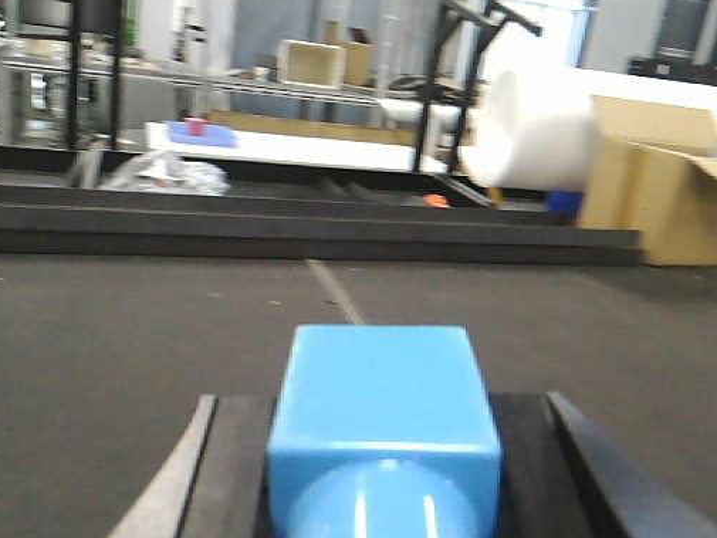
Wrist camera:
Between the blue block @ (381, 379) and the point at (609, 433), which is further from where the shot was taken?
point at (609, 433)

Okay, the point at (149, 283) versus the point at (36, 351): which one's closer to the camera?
point at (36, 351)

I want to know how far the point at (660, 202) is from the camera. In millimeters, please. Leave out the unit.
1475

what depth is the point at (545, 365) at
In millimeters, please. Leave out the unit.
969

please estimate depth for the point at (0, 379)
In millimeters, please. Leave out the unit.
777

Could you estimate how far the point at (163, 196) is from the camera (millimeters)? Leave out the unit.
1409

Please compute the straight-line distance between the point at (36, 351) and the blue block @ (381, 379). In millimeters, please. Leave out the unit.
833

